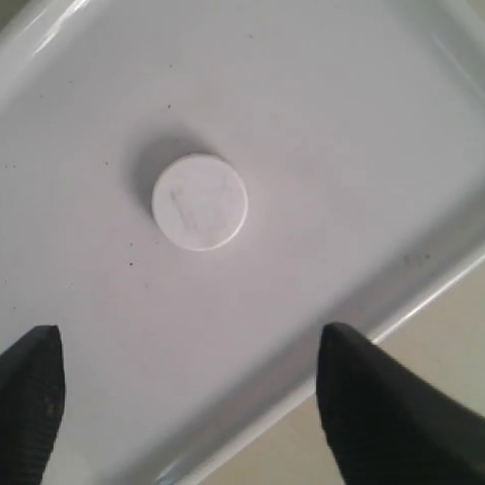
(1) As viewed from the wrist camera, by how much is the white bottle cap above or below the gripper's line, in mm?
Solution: up: 10
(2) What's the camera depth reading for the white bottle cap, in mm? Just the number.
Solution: 206
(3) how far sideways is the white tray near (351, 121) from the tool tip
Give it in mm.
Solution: right: 68
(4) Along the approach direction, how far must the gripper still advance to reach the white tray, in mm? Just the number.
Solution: 107
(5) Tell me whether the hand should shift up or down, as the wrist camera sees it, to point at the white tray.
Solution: up
